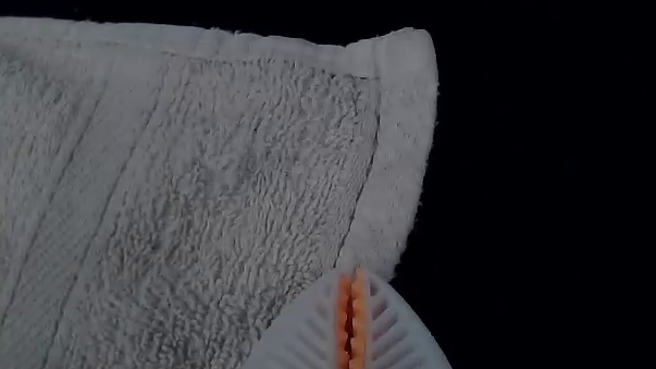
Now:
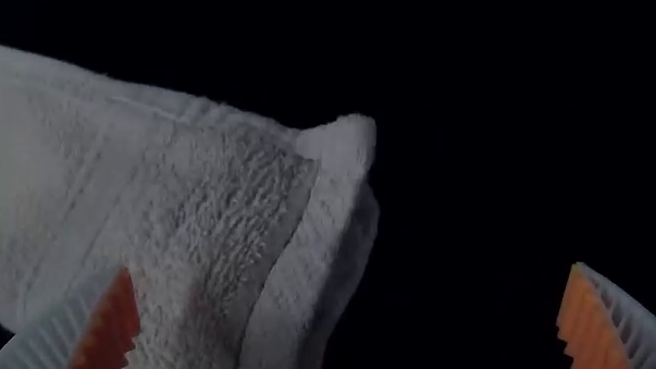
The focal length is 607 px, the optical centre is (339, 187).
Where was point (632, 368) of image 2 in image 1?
on the gripper
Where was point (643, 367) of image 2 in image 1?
on the gripper
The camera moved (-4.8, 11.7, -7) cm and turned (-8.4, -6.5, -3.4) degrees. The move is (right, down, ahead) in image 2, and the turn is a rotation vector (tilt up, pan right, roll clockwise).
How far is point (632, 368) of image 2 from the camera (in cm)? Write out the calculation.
Same point in image 1: it moves with the camera, so can't triangulate
Depth ≈ 9.2 cm
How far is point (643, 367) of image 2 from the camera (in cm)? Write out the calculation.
Same point in image 1: it moves with the camera, so can't triangulate
Depth ≈ 9.1 cm
